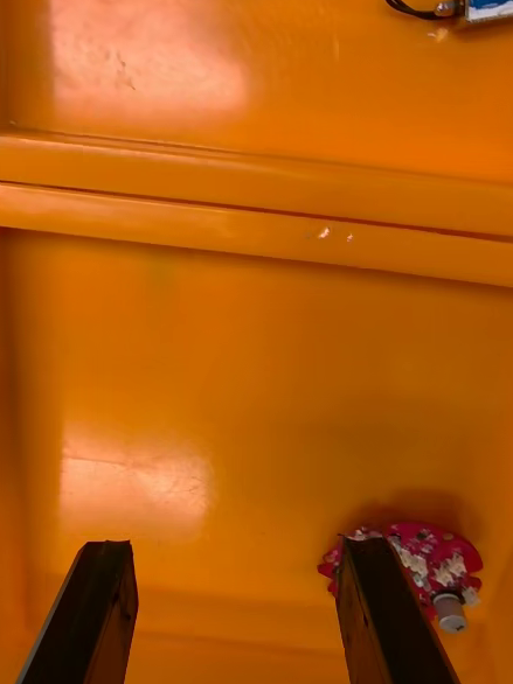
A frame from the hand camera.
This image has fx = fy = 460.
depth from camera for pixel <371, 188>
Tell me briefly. It's about 153 mm away.
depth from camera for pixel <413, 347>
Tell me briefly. It's about 239 mm away.
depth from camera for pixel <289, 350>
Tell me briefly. It's about 240 mm away.
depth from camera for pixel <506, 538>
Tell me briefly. It's about 279 mm away.
